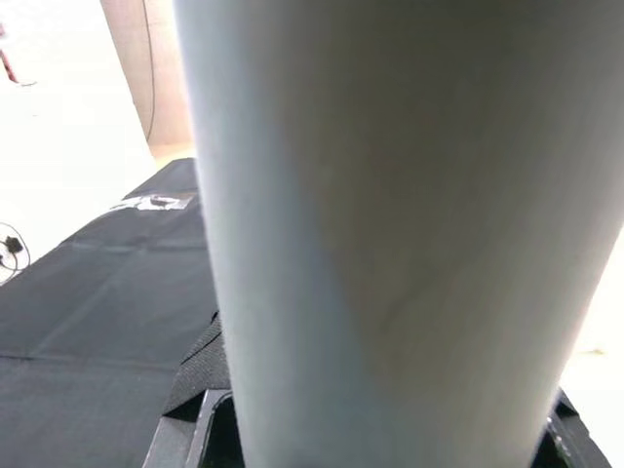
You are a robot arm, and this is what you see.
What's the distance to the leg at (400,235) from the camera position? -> roughly 0.044 metres
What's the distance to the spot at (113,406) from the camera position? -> roughly 0.313 metres
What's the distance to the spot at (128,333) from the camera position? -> roughly 0.386 metres
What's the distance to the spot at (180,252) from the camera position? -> roughly 0.505 metres
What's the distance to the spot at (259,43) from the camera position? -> roughly 0.040 metres
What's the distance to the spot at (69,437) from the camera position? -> roughly 0.295 metres
